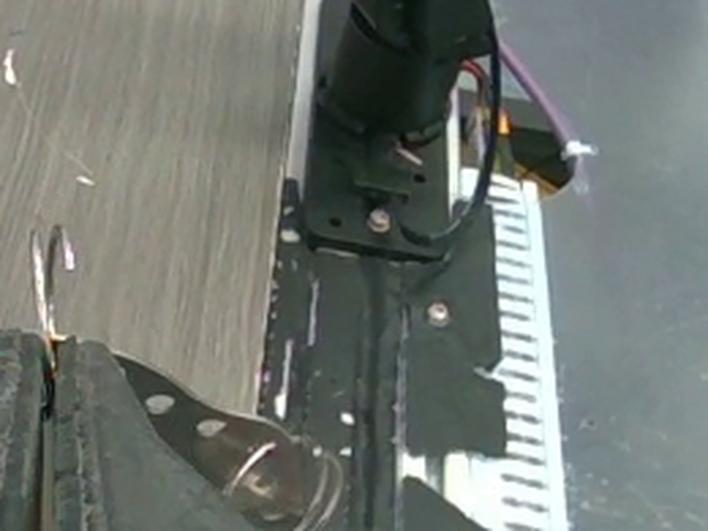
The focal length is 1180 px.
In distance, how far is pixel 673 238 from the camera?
0.636 metres

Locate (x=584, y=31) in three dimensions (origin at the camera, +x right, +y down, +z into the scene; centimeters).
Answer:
(12.9, -13.8, 73.4)

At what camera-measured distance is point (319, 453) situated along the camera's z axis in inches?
19.04

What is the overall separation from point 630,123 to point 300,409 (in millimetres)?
278

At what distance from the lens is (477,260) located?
1.947 feet

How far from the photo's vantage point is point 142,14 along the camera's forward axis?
65.8cm

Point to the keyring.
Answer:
[47, 292]

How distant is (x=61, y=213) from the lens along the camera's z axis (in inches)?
21.62

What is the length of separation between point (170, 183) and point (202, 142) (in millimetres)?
35

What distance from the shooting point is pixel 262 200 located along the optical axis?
0.587 metres

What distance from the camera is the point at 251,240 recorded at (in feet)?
1.868

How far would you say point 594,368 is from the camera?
0.570 meters

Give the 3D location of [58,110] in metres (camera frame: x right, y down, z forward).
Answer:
(-0.152, -0.080, 0.593)
